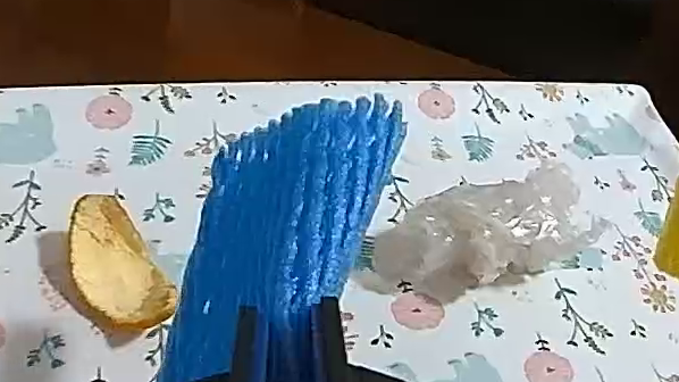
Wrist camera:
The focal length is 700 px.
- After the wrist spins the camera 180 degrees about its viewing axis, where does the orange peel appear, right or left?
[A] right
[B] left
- A
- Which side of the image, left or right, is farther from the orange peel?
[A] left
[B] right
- B
